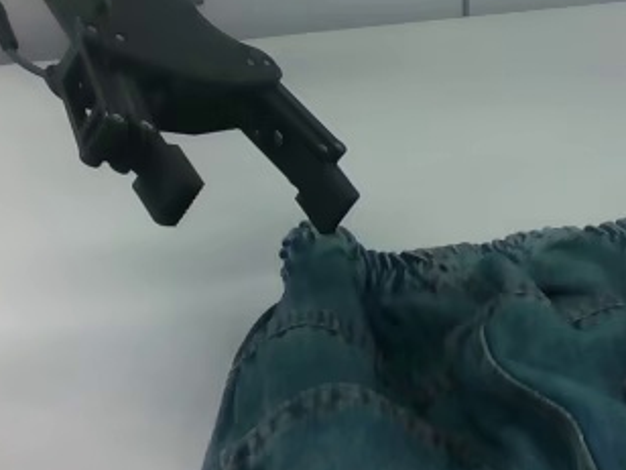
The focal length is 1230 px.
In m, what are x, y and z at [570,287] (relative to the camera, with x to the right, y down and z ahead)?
(0.104, 0.021, 0.495)

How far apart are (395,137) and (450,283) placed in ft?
0.682

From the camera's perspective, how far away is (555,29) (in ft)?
2.653

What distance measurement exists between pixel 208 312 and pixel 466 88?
26.9 cm

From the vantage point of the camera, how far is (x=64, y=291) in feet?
1.803

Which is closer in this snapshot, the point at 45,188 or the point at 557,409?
the point at 557,409

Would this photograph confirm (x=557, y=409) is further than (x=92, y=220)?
No

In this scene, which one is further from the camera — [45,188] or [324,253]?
[45,188]

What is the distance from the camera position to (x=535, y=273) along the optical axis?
0.498 meters

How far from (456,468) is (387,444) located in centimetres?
2.5

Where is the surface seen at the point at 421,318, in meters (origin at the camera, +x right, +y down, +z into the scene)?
(0.041, 0.032, 0.466)

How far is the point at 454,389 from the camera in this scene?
44.1 cm

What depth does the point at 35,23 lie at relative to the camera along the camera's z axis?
82.2cm

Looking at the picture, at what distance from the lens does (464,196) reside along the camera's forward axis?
602mm

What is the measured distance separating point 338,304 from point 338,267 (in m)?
0.021

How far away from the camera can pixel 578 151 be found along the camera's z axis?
2.091ft

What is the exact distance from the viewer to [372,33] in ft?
2.706

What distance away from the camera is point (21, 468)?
44.4 centimetres

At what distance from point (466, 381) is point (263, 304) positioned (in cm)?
11.8

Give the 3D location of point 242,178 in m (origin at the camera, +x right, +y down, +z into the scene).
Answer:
(-0.036, -0.030, 0.638)

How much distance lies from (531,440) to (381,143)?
281mm
